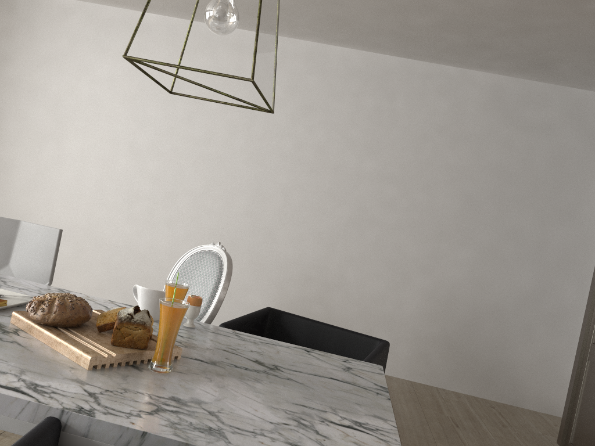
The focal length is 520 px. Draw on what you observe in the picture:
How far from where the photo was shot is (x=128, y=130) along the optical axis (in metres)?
4.13

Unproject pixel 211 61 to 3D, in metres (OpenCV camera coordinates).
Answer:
(-0.68, -1.28, 4.07)

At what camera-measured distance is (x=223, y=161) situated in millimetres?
4039

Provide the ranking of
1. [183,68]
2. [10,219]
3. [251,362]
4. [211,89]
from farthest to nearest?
[10,219], [251,362], [211,89], [183,68]

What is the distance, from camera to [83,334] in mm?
1246

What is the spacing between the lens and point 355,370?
1.57 meters

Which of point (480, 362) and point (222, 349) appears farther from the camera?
point (480, 362)

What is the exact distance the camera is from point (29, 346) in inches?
46.1

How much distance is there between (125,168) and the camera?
162 inches

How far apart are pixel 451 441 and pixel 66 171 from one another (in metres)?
3.44

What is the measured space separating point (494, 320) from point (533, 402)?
646mm

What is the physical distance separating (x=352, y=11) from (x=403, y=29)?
0.37 meters

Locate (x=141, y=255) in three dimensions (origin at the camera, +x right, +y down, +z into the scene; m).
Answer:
(-1.24, 0.26, 4.09)

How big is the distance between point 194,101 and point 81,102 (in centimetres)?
94

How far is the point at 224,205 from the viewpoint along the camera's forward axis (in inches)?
159

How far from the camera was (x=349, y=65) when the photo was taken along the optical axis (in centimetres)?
395

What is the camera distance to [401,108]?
12.8 feet

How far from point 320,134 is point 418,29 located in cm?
104

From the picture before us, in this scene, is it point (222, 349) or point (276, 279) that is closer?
point (222, 349)

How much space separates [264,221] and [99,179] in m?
1.39

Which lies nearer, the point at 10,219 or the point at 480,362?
the point at 10,219

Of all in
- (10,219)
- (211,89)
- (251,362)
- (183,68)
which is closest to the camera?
(183,68)

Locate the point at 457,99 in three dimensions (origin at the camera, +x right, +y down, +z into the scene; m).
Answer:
(1.20, -0.93, 3.86)
